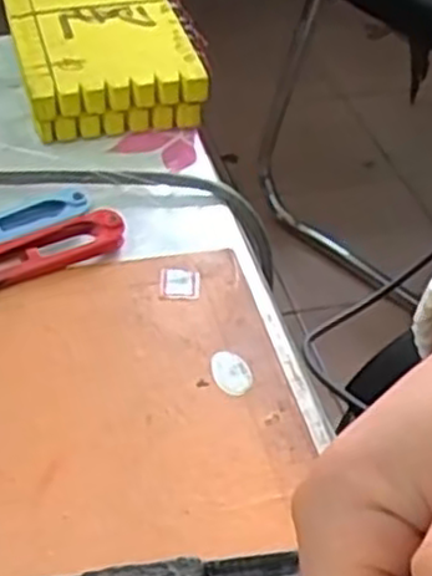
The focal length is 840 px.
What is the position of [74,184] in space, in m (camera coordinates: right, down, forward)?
(-0.060, -0.043, 0.358)

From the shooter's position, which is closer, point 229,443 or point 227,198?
point 229,443

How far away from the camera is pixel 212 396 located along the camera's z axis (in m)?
0.275

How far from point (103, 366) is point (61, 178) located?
0.106 metres

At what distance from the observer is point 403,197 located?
1574 mm

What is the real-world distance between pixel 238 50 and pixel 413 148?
39.5 centimetres

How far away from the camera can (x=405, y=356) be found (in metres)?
0.455

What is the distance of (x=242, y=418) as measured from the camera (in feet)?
0.881

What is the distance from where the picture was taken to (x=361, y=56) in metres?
1.965

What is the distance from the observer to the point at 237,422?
0.874 feet

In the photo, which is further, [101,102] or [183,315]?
[101,102]

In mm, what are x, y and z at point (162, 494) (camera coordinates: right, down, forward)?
(-16, 61, 244)

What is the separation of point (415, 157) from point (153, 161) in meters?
1.349

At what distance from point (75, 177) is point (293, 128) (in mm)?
1243

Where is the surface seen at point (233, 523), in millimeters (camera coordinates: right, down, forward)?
(5, 68, 238)

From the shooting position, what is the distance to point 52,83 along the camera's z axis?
377 mm

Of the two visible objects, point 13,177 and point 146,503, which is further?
point 13,177

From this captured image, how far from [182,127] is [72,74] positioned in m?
0.055

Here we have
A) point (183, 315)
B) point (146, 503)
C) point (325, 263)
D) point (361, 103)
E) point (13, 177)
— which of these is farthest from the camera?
point (361, 103)

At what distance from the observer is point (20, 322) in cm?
29.4

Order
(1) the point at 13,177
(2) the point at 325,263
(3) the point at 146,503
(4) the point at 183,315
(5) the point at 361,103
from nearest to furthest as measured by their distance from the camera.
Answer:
1. (3) the point at 146,503
2. (4) the point at 183,315
3. (1) the point at 13,177
4. (2) the point at 325,263
5. (5) the point at 361,103

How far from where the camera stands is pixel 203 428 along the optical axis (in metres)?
0.264

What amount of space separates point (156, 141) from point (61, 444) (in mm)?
180
